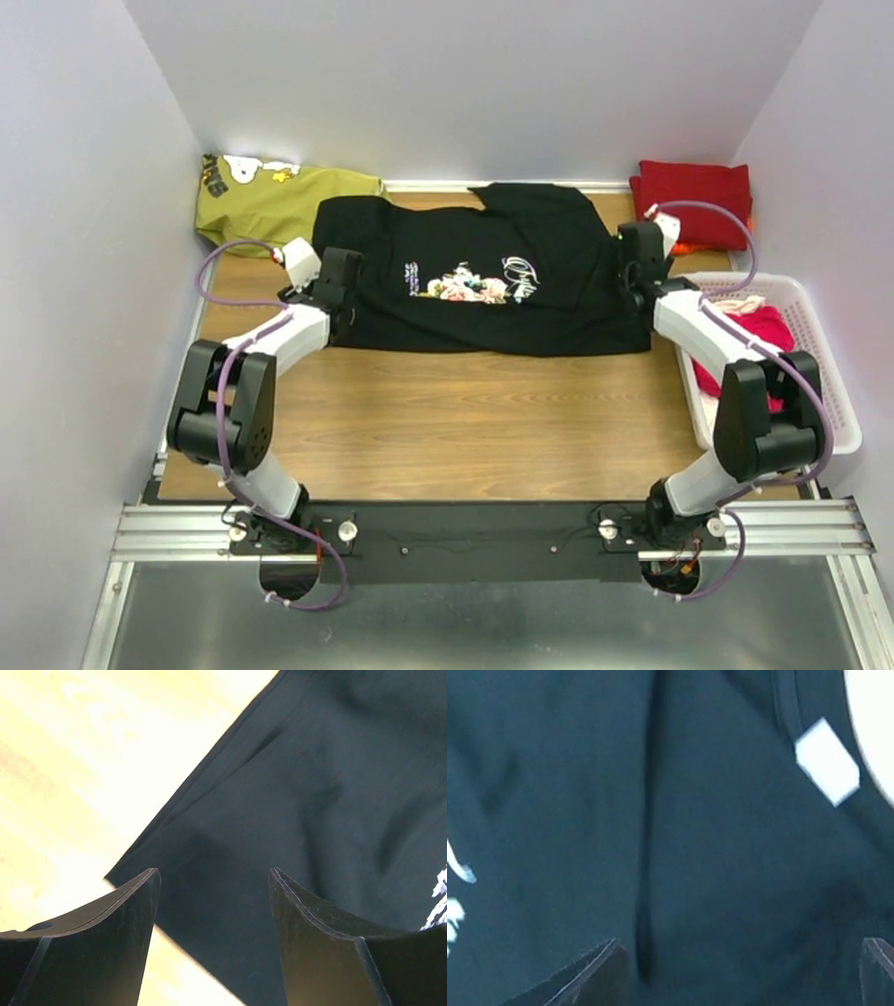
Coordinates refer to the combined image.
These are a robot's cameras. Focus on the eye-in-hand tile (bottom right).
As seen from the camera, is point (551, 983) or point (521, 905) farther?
point (521, 905)

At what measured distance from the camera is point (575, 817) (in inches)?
10.37

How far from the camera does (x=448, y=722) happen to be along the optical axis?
28.1 centimetres

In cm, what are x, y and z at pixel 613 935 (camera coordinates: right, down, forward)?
(-2.4, 4.3, 25.5)

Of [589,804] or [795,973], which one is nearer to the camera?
[795,973]

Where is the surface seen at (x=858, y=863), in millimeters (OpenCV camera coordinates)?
(77, 10, 226)

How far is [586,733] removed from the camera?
0.264 m

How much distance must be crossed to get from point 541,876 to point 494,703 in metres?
0.081

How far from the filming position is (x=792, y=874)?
9.24 inches

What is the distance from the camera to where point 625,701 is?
0.850ft

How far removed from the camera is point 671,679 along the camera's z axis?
0.253 meters

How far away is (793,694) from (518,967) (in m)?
0.171

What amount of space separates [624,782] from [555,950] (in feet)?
0.265

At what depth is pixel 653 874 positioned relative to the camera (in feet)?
0.826

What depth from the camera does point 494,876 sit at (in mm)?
272

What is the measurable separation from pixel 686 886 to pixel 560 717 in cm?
9.5

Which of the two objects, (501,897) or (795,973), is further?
(501,897)

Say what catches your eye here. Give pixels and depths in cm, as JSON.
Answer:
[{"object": "small white label", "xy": [826, 764], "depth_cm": 23.3}]
